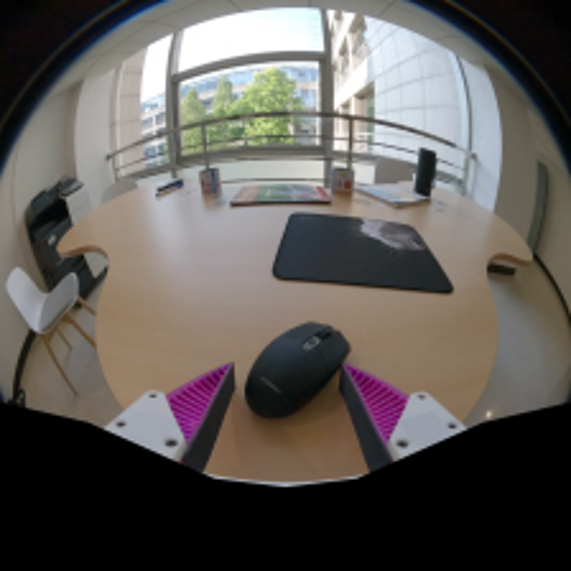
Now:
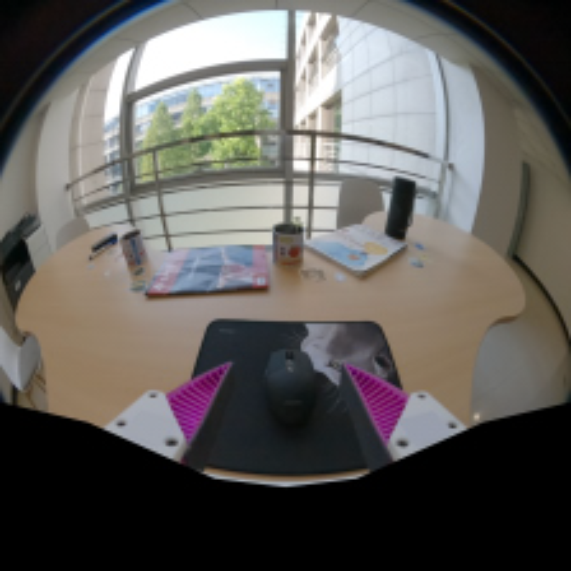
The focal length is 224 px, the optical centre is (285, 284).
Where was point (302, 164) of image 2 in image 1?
[339, 144]
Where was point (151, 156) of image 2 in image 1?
[197, 130]
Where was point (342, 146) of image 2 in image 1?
[376, 131]
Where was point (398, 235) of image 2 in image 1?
[424, 193]
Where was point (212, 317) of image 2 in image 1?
[291, 213]
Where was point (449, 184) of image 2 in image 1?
[473, 173]
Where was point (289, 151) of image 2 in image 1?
[328, 131]
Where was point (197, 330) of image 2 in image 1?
[281, 217]
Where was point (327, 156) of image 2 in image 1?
[361, 139]
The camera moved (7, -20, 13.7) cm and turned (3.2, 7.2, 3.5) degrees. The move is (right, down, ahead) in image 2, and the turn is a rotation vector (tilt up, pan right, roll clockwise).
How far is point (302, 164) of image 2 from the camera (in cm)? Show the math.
Same point in image 1: (339, 144)
Lens distortion: too large to triangulate
Depth by eye ≈ 163.5 cm
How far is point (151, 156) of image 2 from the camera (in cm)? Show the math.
Same point in image 1: (197, 130)
Lens distortion: too large to triangulate
Depth by eye ≈ 144.9 cm
